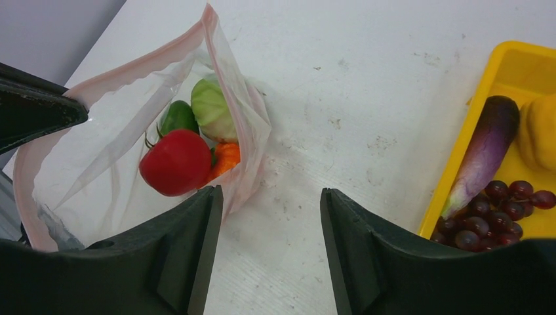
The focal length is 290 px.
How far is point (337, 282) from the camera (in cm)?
11.5
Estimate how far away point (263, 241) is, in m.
0.379
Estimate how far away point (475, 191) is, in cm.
29.3
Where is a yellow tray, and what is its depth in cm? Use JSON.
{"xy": [520, 70], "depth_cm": 33.2}
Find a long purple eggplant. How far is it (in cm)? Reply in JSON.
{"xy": [495, 132], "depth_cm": 30.2}
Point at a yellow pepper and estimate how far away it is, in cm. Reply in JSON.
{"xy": [537, 127], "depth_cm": 29.2}
